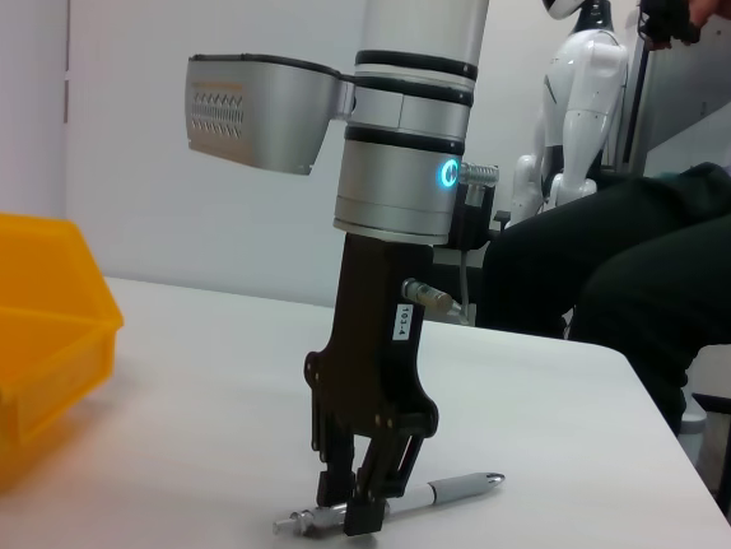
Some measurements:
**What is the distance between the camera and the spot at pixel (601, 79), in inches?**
About 70.2 inches.

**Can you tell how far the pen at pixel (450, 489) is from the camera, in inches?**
About 17.4 inches.

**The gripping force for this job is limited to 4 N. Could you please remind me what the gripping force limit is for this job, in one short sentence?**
The gripping force limit is 4 N.

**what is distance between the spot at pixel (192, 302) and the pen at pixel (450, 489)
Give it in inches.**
About 16.1 inches.

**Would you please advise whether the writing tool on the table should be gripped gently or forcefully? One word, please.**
Gently

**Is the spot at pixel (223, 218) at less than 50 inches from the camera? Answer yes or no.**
Yes.

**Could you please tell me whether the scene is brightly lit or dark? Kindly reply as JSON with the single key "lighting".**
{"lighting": "brightly lit"}

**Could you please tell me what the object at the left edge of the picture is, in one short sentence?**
It is a yellow-orange open bin.

